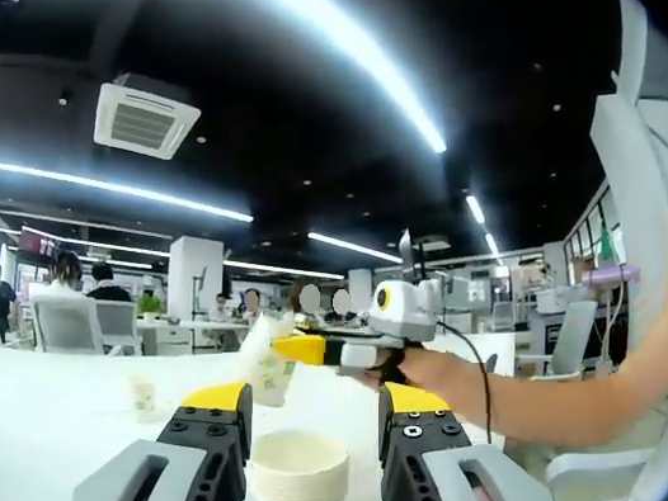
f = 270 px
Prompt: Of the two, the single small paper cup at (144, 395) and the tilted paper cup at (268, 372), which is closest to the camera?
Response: tilted paper cup

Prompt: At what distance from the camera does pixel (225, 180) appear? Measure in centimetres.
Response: 321.1

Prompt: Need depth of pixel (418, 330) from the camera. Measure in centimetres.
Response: 28.0

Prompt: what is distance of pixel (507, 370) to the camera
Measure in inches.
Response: 24.7

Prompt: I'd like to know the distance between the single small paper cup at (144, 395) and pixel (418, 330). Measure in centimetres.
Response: 44.1

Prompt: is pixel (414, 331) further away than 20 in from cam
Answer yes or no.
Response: no

